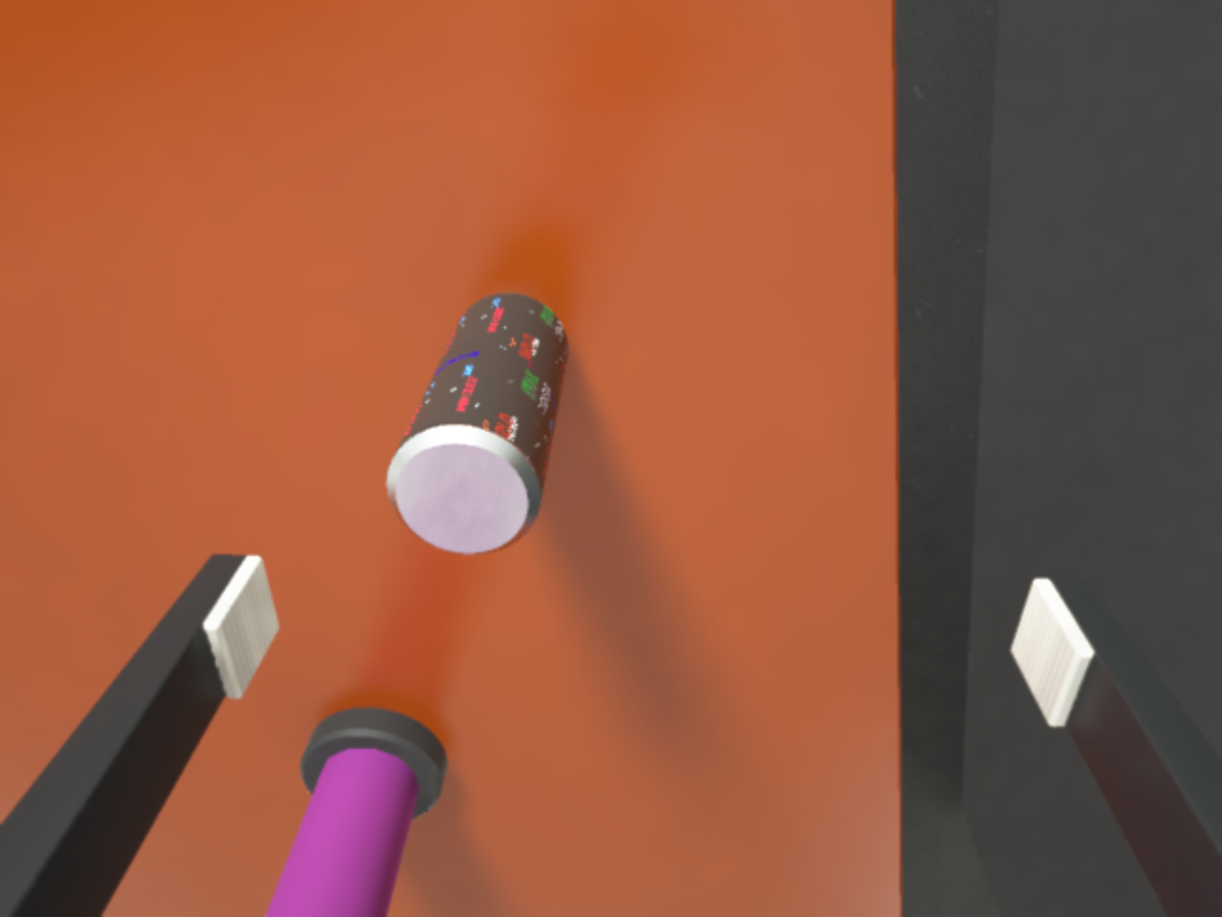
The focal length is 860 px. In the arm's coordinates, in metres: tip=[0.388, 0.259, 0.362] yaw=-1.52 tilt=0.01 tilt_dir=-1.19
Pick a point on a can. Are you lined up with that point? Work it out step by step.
Can: pixel (484, 428)
Spot straight below the gripper: (642, 157)
Error right in the picture ≈ -0.051 m
Error up in the picture ≈ -0.060 m
Picture right, in the arm's axes = (cos(yaw), sin(yaw)) = (cos(-1.52), sin(-1.52)) = (0.051, -0.999)
Picture up, in the arm's axes = (-sin(yaw), cos(yaw)) = (0.999, 0.051)
Move = error right × picture right + error up × picture up = -0.051 × (0.051, -0.999) + (-0.060) × (0.999, 0.051) = (-0.063, 0.048) m
Goal = tip + move = (0.388, 0.259) + (-0.063, 0.048) = (0.325, 0.307) m
Distance to move = √((-0.063)² + 0.048²) = 0.079 m
Lined up (within 0.02 m)? 0.079 ≥ 0.02, so no
